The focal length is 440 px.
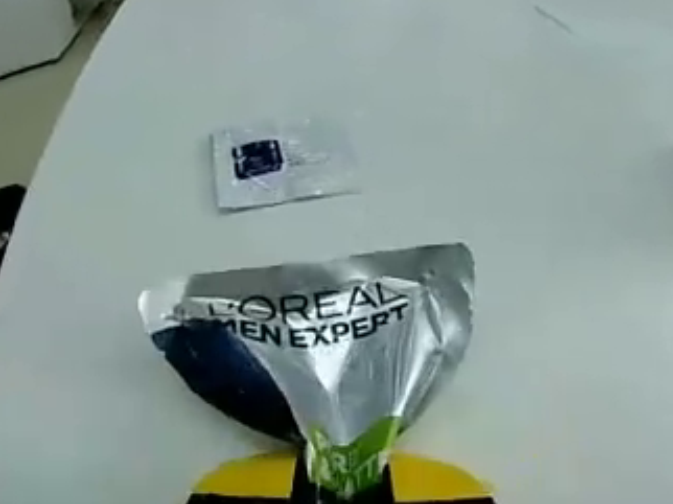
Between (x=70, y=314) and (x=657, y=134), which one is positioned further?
(x=657, y=134)

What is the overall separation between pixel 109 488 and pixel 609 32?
56.6cm

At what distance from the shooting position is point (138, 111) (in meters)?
0.233

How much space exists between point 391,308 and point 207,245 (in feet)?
0.277

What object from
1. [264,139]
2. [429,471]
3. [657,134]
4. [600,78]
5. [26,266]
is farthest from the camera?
[600,78]

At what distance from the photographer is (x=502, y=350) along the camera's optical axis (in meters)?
0.144

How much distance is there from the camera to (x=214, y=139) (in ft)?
0.702

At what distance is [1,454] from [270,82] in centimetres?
23.8

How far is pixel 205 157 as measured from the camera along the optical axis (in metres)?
0.205

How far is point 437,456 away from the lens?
0.121 metres

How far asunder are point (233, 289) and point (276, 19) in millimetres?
284

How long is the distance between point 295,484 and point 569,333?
0.115m

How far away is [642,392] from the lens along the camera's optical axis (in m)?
0.132

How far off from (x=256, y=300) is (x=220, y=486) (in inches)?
2.02

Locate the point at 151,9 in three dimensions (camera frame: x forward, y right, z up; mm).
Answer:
(357, -181, 236)

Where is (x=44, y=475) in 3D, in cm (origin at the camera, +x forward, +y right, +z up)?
(10.6, -9.4, -7.2)

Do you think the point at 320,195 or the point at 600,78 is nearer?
the point at 320,195

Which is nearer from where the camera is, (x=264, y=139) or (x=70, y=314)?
(x=70, y=314)

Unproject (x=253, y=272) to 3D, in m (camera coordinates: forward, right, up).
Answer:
(0.128, -0.024, -0.006)

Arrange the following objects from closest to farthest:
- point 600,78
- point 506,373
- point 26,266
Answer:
point 506,373 < point 26,266 < point 600,78

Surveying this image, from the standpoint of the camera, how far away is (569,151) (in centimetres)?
22.1

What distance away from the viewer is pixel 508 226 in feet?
0.597

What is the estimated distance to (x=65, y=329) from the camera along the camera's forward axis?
0.141 meters
